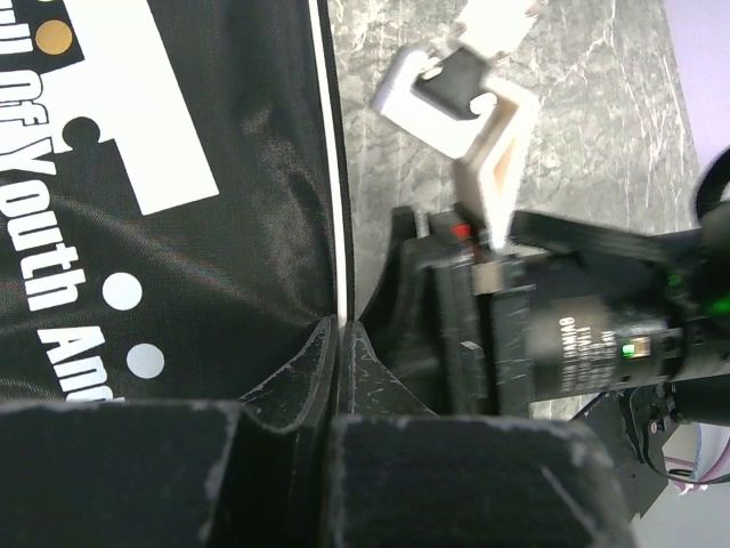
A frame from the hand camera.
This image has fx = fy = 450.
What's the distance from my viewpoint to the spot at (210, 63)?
about 17.4 centimeters

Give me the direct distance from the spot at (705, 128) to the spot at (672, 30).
about 14.0 centimeters

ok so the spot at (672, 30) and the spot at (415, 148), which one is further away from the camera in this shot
the spot at (672, 30)

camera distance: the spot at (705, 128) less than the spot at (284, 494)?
nope

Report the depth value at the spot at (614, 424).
about 39.7 centimeters

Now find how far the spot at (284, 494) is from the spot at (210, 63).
about 17.0 centimeters

